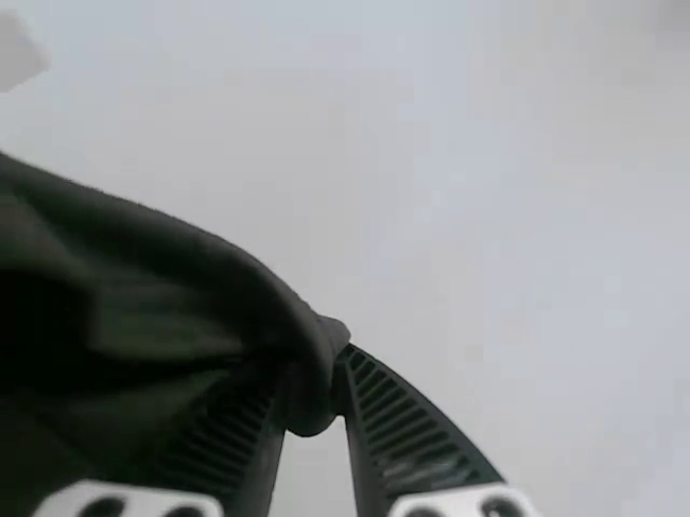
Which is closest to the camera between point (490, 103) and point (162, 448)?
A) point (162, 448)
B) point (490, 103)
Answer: A) point (162, 448)
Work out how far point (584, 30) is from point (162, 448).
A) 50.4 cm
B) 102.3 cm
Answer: A) 50.4 cm
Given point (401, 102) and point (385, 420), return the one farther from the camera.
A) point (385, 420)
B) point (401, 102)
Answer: B) point (401, 102)
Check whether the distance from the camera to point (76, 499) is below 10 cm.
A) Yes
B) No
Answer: A) Yes
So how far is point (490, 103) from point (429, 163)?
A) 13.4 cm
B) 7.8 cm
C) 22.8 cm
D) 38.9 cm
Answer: B) 7.8 cm
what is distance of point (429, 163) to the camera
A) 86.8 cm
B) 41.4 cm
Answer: B) 41.4 cm
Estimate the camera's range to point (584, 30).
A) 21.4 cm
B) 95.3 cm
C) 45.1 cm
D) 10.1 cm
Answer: C) 45.1 cm
